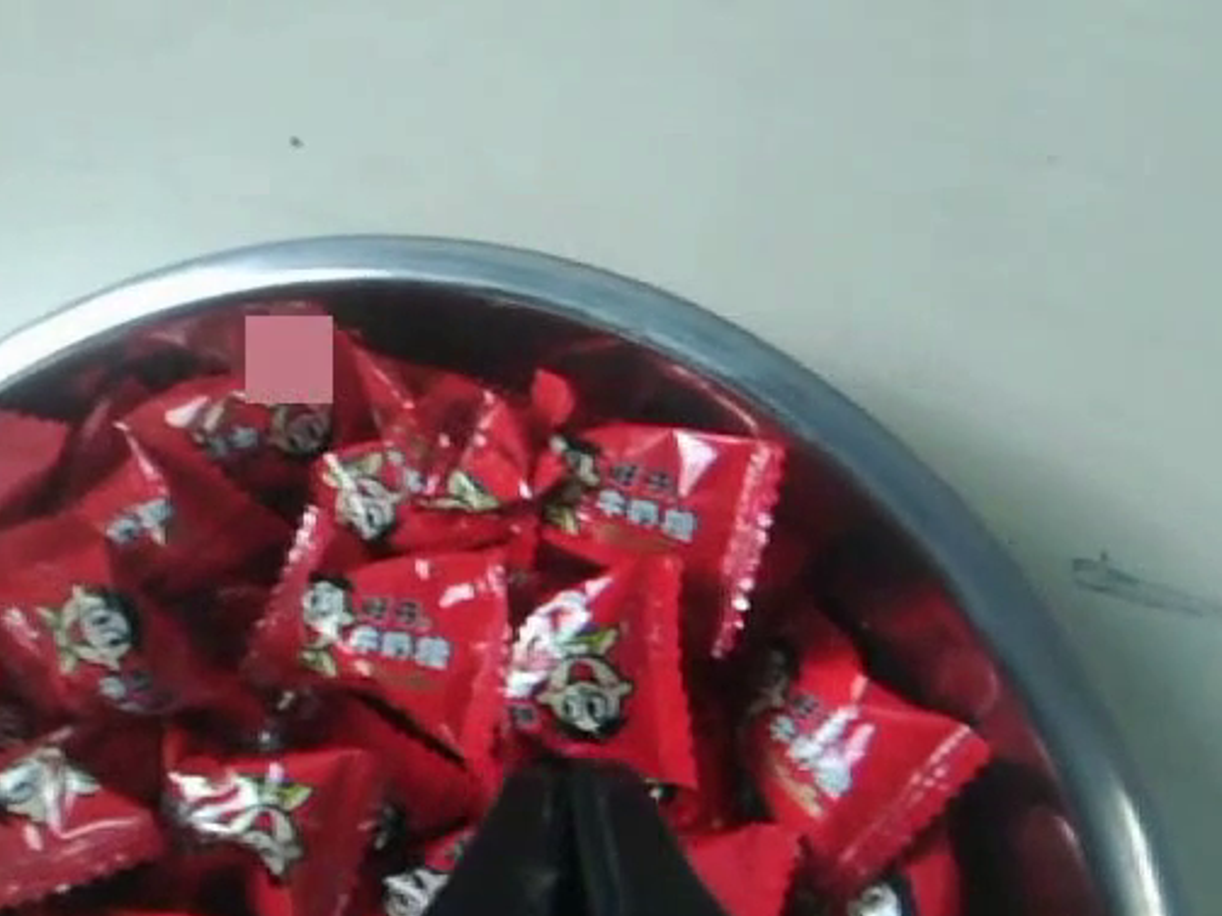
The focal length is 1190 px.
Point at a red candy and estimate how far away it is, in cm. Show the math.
Location: (858, 766)
Opposite edges: (763, 682), (925, 826)
Apparent span = √((925 - 763)² + (826 - 682)²) = 217 px
Actual span ≈ 2.9 cm
Distance from the camera = focal length · actual span / apparent span = 1190 · 2.9 / 217 = 15.9 cm
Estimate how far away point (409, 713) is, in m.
0.171
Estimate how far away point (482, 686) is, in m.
0.166
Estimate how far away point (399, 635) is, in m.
0.170
